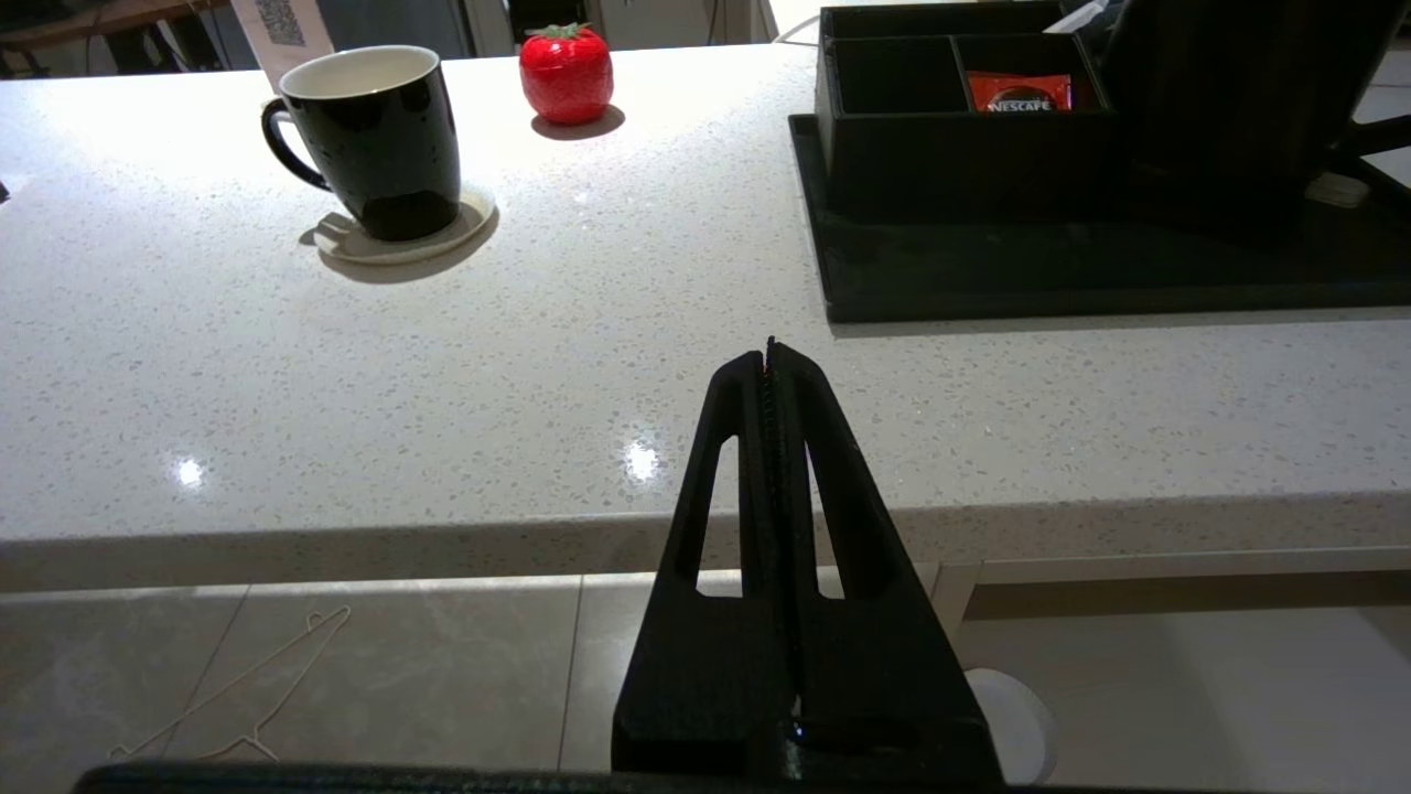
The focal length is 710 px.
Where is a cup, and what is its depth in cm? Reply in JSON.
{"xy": [365, 100], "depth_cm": 38.0}
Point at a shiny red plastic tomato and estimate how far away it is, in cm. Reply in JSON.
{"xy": [566, 64], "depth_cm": 53.6}
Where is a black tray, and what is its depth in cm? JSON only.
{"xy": [904, 271], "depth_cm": 38.3}
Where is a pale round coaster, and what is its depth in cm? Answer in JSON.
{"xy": [340, 240], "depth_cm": 45.3}
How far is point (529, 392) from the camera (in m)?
0.334
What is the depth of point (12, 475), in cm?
31.1
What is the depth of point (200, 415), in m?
0.334
